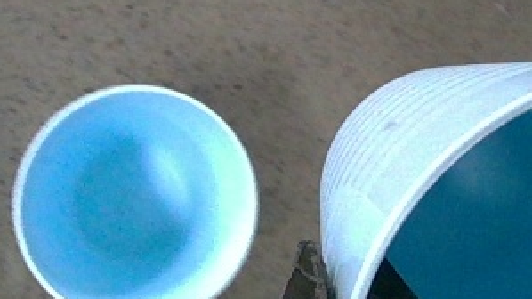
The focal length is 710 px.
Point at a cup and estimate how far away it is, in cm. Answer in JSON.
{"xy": [137, 189], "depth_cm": 29.4}
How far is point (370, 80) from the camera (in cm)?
33.8
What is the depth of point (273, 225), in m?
0.315
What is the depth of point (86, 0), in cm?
30.7
